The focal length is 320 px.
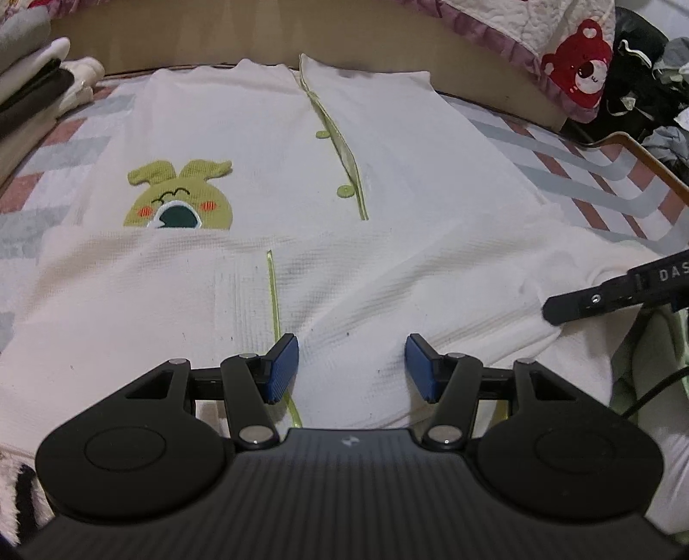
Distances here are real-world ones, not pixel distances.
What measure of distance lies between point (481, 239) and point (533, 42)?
0.552 metres

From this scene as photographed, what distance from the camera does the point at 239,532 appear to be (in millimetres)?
36

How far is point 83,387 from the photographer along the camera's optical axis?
13.3 cm

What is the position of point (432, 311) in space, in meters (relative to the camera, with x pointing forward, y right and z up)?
(0.184, 0.050, -0.025)

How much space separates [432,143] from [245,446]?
416 millimetres

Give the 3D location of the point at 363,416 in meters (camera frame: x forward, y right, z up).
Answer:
(0.145, 0.008, -0.072)

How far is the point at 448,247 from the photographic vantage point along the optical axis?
218 mm

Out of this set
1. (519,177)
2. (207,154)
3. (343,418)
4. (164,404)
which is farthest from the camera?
(519,177)

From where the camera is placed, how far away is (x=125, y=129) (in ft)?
0.971

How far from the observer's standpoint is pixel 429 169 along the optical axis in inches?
13.71

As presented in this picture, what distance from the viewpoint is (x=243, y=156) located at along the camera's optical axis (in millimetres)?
299

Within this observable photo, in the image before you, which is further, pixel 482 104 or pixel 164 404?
pixel 482 104

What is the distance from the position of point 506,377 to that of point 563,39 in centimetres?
79.9

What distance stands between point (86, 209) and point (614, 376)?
46.7 centimetres

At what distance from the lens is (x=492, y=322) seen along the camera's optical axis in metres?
0.188

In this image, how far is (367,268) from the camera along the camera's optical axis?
0.196 meters

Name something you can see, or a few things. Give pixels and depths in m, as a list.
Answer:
- red-bear quilt [577, 64]: 0.502 m
- striped bedsheet [581, 163]: 0.583 m
- wooden headboard [172, 38]: 0.414 m
- cream waffle-knit garment [387, 181]: 0.310 m

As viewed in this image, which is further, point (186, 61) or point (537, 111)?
point (537, 111)
